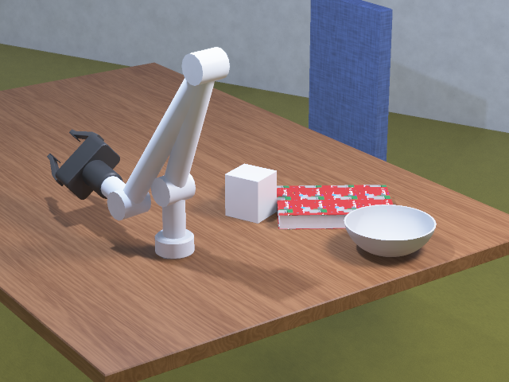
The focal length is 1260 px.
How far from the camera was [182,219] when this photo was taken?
220.7cm

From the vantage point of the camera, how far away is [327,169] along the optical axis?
8.652ft

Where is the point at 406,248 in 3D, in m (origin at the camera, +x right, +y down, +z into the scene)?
(0.264, 0.100, 2.182)

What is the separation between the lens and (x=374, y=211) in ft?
7.58

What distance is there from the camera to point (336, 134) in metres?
3.80

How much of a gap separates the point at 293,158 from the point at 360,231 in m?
0.45

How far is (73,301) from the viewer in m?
2.06

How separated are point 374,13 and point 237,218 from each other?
1.32 meters

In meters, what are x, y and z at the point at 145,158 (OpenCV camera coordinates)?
(-0.187, -0.055, 2.152)

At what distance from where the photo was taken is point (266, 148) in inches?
108.52

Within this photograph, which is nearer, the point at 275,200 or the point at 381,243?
the point at 381,243

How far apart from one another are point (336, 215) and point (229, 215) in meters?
0.21

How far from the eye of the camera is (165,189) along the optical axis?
7.110 ft

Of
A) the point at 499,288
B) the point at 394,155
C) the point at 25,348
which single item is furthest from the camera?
the point at 394,155

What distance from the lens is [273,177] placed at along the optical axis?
2380mm

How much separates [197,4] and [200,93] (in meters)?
3.28

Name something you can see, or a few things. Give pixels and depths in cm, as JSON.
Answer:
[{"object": "bowl", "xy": [390, 228], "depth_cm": 230.7}, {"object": "book", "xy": [324, 204], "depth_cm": 237.6}]

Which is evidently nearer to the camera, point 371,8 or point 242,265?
point 242,265
